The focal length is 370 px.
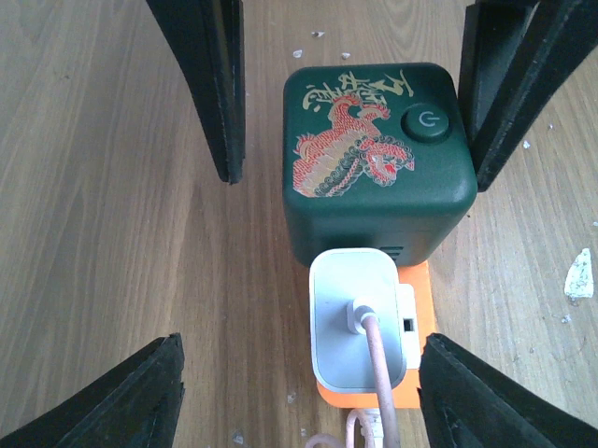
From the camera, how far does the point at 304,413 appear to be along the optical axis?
6.55 inches

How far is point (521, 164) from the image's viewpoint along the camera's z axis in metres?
0.205

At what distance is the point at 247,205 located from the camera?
206 mm

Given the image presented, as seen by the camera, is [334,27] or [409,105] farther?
[334,27]

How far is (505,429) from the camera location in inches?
2.27

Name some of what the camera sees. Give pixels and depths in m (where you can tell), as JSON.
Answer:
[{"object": "dark green cube adapter", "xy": [379, 159], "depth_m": 0.106}, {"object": "pink cable", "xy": [380, 383]}, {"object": "white plug", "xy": [360, 318], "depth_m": 0.095}]

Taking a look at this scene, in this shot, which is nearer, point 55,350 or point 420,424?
point 420,424

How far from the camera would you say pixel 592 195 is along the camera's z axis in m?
0.196

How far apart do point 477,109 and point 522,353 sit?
0.404 ft

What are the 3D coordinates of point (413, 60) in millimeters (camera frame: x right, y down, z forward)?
(75, -109, 237)

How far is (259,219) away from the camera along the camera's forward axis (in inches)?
7.96

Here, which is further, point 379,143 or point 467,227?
point 467,227

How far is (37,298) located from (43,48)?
0.608 feet

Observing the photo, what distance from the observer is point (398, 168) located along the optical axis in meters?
0.105

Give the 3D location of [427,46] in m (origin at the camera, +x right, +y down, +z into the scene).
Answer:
(0.086, -0.120, 0.240)

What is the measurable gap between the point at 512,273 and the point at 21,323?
253mm

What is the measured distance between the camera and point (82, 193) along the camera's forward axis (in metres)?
0.214

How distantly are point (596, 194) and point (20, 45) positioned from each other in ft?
1.265
